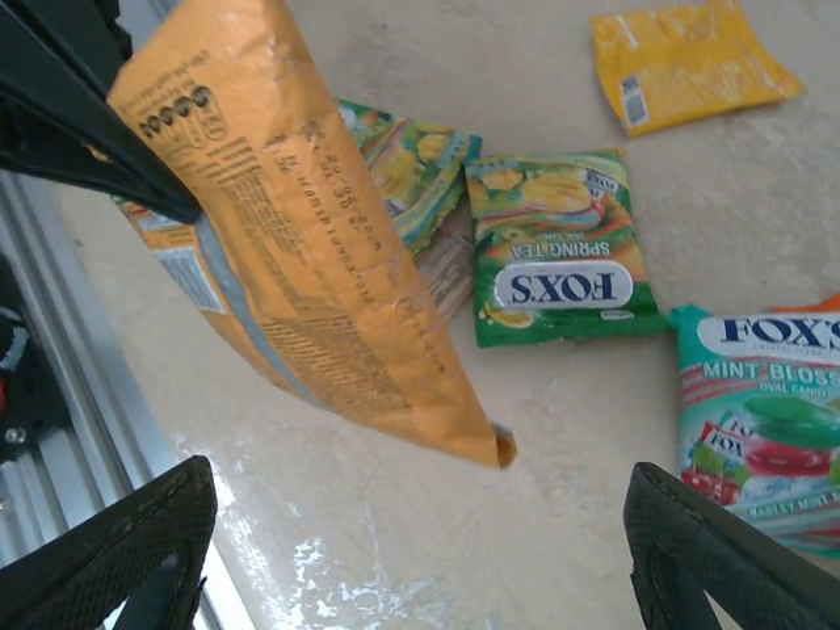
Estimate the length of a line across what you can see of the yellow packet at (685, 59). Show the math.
True size ≈ 14.5 cm
Endpoints: (599, 80), (759, 42)
Size in the image = √((759 − 599)² + (80 − 42)²) = 164 px
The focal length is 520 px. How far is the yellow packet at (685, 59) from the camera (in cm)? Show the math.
Depth = focal length × true size / size in the image = 520 × 14.5 / 164 = 46.0 cm
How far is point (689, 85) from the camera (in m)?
0.440
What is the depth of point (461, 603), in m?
0.328
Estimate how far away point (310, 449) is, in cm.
37.7
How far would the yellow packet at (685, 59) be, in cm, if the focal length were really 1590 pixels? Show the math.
Depth = focal length × true size / size in the image = 1590 × 14.5 / 164 = 140.6 cm
